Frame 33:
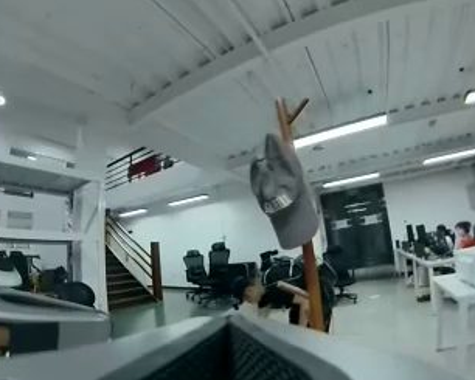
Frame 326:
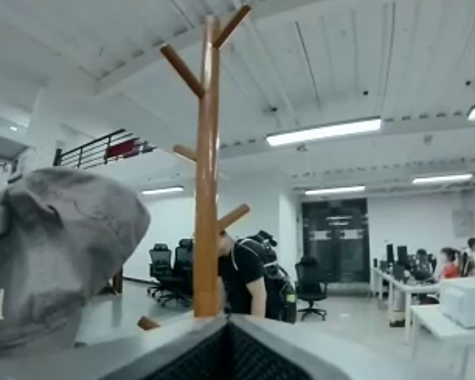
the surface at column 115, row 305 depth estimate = 3.23 metres.
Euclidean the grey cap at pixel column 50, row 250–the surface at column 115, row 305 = 4.00 metres.
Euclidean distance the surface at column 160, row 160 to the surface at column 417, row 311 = 4.42 metres.
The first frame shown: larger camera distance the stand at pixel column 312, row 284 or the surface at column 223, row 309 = The surface at column 223, row 309.
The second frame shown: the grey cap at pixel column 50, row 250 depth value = 0.15 metres.
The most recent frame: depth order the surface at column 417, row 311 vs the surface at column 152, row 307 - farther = The surface at column 152, row 307.
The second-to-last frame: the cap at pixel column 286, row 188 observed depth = 0.53 metres.
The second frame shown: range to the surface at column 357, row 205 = 5.00 metres.
